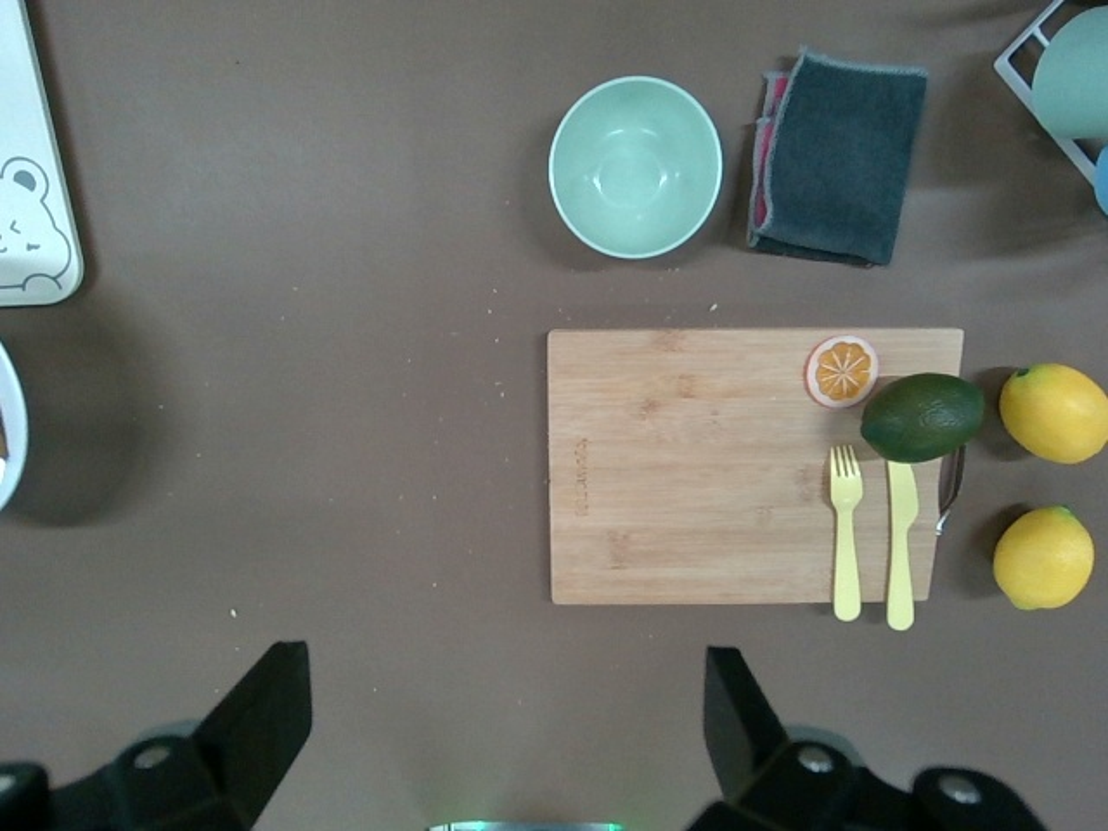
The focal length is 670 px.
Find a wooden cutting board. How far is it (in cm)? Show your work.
Pixel: (689, 440)
Edges: (754, 329), (754, 603)
Size in the image = 603 - 329 = 274 px
Real size ≈ 23.7 cm
Distance from the camera = focal length * real size / size in the image = 670 * 23.7 / 274 = 58.0 cm
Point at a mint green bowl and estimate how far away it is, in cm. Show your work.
Pixel: (636, 156)
Edges: (635, 77), (635, 258)
Size in the image = 258 - 77 = 181 px
Real size ≈ 12.1 cm
Distance from the camera = focal length * real size / size in the image = 670 * 12.1 / 181 = 44.8 cm
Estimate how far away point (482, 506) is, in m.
0.580
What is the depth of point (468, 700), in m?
0.626
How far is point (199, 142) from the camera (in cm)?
51.4
